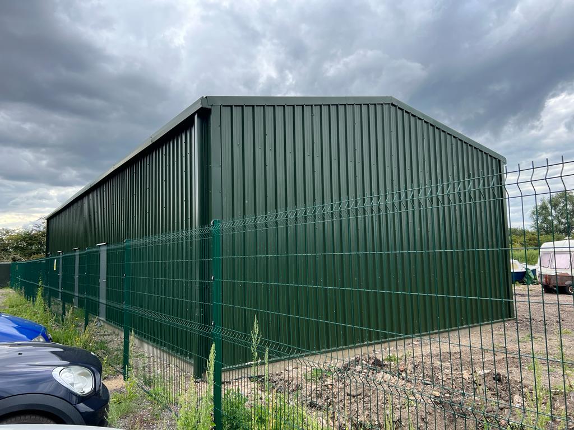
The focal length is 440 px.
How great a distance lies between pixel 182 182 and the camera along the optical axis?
8.67 meters

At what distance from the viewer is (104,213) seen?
14.9 meters

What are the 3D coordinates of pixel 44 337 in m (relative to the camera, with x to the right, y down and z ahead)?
(-3.90, 1.98, 7.06)

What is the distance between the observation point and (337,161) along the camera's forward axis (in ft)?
29.1

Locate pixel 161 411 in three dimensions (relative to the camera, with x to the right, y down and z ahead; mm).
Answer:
(-1565, 2454, 5480)

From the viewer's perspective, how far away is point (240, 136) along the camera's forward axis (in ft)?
25.5

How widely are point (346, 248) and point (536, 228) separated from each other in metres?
6.22

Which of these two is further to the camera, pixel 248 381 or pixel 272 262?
pixel 272 262

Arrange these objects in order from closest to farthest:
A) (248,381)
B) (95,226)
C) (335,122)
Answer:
(248,381)
(335,122)
(95,226)

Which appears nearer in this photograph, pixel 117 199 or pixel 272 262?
pixel 272 262

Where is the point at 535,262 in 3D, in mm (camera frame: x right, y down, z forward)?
(1923, 371, 3395)

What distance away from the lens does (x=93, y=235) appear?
16.3 meters

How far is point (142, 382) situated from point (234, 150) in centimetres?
397

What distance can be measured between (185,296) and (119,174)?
8.81m

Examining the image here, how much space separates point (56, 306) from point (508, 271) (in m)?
11.9

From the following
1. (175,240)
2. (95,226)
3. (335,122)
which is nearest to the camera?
(175,240)

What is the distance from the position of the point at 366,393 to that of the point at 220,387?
2.07 metres

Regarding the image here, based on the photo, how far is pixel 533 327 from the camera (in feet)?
33.8

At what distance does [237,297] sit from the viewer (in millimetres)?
6848

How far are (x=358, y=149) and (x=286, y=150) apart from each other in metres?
1.82

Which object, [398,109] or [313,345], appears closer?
[313,345]

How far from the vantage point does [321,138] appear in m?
8.71

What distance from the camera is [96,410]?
4.14 metres
